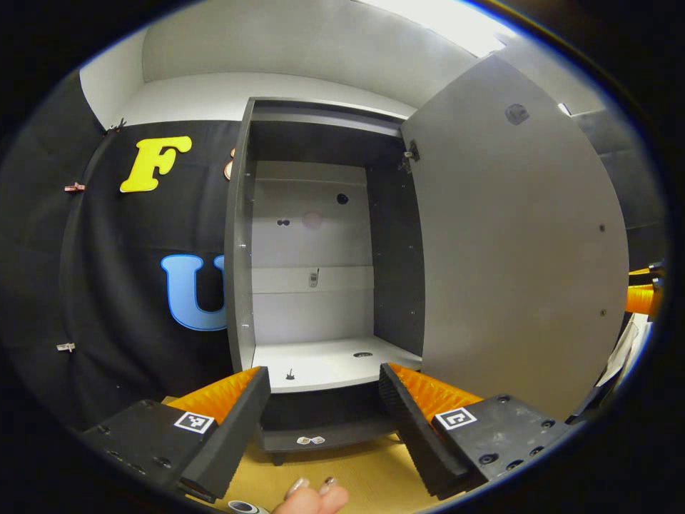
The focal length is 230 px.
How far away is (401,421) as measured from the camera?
0.088 m

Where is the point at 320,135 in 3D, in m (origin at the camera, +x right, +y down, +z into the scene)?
(-0.045, -0.330, 0.473)

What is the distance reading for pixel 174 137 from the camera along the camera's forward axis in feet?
2.169

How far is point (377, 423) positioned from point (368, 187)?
30.70 inches

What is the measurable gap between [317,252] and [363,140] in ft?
1.216

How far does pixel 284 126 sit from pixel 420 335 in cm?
60.3

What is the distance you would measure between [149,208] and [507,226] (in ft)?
3.320

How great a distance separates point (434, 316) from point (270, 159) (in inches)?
25.66

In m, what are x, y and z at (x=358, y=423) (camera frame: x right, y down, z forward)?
(0.054, 0.471, 0.427)

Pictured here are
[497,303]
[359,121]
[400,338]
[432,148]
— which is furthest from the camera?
[400,338]

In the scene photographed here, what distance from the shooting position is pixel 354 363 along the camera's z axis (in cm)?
45.1

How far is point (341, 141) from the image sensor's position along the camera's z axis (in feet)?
1.685

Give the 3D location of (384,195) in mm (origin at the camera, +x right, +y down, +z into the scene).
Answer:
(119, -192, 601)

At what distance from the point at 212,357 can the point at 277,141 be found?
81.2 centimetres

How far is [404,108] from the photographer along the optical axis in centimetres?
143.5

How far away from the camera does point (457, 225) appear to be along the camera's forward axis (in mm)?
339

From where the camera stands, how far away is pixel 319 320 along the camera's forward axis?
630 mm

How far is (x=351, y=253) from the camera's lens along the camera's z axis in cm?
67.9

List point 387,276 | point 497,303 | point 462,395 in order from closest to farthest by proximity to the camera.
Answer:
point 462,395 < point 497,303 < point 387,276

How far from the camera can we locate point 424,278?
44.8 cm

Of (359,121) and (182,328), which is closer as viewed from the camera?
(359,121)

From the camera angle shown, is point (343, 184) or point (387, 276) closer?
point (387, 276)

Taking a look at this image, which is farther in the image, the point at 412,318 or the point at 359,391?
the point at 359,391
